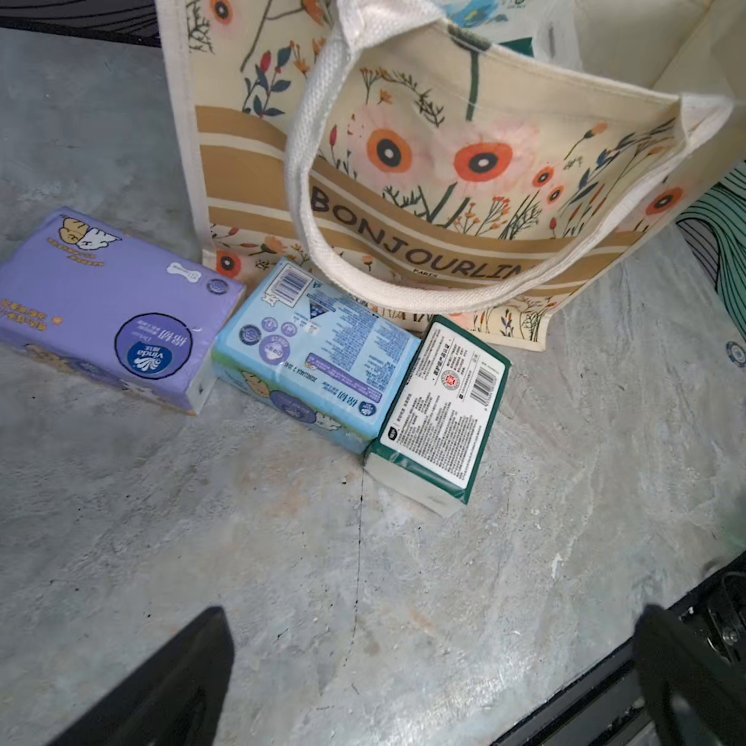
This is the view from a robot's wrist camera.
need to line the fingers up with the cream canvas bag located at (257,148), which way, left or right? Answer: Left.
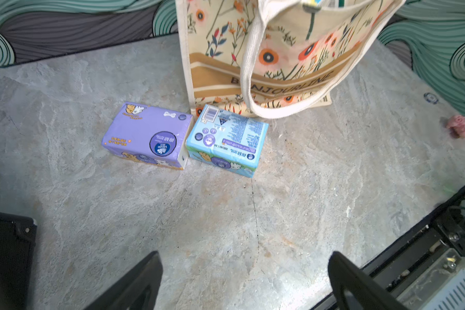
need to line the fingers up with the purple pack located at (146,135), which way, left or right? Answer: Left.
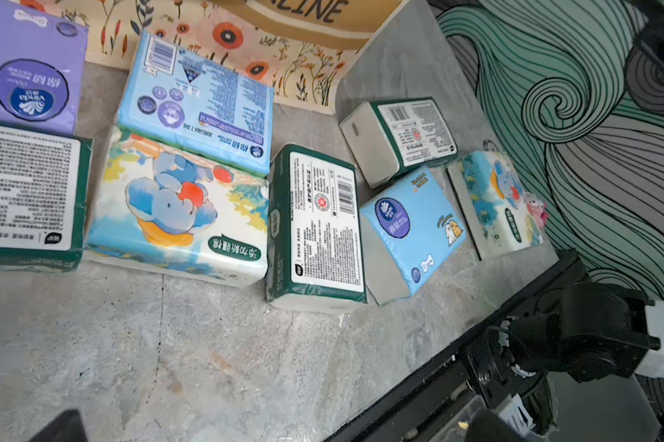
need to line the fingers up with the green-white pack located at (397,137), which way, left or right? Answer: Right.
